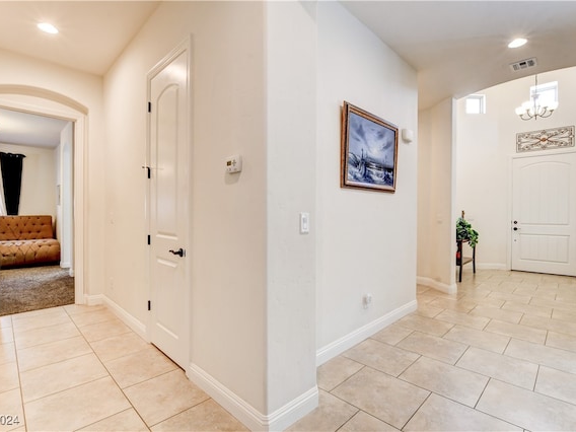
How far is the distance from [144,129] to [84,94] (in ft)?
5.46

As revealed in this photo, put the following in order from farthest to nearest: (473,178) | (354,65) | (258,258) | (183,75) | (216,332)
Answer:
(473,178)
(354,65)
(183,75)
(216,332)
(258,258)

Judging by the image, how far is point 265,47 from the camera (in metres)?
1.55

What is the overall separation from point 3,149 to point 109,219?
231 inches

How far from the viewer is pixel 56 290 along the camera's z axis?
174 inches

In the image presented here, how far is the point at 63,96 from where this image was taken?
11.8 feet

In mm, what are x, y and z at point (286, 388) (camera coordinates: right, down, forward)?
(-9, 965, 1662)

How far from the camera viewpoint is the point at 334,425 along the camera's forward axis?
1.65m

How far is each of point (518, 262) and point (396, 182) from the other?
4827 millimetres

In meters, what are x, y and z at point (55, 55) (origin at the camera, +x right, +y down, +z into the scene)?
(-2.61, -1.80, 3.32)

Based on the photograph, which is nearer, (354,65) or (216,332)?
(216,332)

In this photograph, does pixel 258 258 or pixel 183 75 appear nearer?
pixel 258 258

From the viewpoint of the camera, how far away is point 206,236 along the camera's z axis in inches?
76.5

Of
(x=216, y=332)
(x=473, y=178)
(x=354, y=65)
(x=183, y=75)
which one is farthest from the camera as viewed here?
(x=473, y=178)

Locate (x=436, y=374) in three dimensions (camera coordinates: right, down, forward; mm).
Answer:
(1075, 1150, 2164)

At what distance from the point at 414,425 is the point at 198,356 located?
1383 millimetres

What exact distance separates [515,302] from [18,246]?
28.9 ft

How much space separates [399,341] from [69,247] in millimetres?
6666

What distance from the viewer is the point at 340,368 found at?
7.42 ft

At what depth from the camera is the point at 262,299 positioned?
1.56m

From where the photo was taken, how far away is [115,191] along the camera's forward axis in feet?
11.3

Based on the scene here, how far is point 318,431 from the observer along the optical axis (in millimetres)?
1606

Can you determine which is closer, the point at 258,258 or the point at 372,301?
the point at 258,258
